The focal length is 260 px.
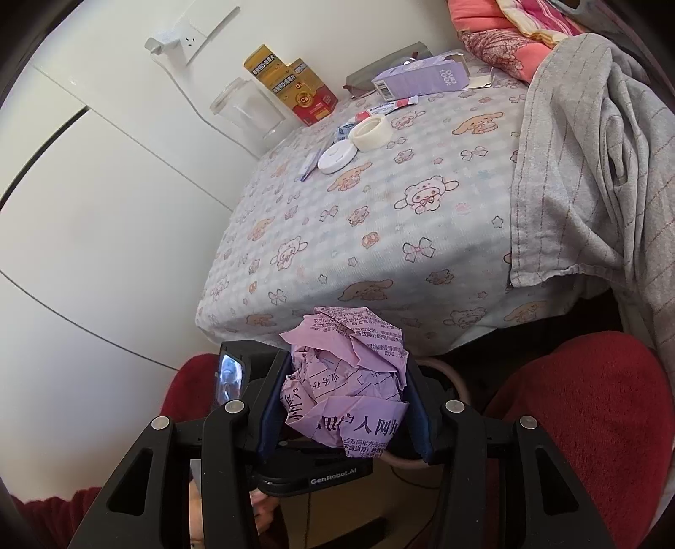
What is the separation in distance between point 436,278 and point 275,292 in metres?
0.14

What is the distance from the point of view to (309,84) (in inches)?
12.92

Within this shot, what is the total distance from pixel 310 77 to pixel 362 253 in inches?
14.89

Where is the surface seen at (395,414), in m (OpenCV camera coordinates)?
(0.020, 0.046, 0.085)

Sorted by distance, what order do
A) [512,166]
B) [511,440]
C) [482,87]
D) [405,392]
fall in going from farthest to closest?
[482,87]
[512,166]
[405,392]
[511,440]

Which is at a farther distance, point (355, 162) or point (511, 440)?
point (355, 162)

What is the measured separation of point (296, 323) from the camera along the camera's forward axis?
265 mm

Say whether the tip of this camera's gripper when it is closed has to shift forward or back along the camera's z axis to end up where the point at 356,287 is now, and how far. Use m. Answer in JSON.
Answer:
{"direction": "forward", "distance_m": 0.063}

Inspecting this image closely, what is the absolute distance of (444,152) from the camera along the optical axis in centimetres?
16.6

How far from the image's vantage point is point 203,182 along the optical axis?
1.841ft

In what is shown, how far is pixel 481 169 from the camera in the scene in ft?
0.46

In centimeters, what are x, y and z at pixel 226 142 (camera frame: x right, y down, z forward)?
(-25.7, -32.8, 47.6)

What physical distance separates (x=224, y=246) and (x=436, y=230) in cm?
31.6

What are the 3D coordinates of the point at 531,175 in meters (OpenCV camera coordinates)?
(0.107, -0.063, 0.104)

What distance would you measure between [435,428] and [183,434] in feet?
0.27

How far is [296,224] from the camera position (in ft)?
0.81

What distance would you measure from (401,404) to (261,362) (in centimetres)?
9.3

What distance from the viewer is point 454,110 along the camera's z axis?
182mm

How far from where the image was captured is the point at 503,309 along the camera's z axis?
0.634 feet

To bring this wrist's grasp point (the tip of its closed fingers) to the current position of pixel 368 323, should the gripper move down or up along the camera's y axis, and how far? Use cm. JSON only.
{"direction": "up", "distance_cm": 2.2}

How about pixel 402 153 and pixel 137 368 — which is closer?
pixel 402 153

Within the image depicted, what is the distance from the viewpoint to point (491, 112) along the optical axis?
0.500 ft

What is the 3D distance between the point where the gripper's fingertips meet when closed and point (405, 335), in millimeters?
148

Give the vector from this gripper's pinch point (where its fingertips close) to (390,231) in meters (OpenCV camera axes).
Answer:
(0.032, -0.073, 0.035)

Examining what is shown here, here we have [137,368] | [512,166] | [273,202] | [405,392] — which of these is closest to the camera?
[405,392]

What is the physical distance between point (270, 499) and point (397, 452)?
0.27m
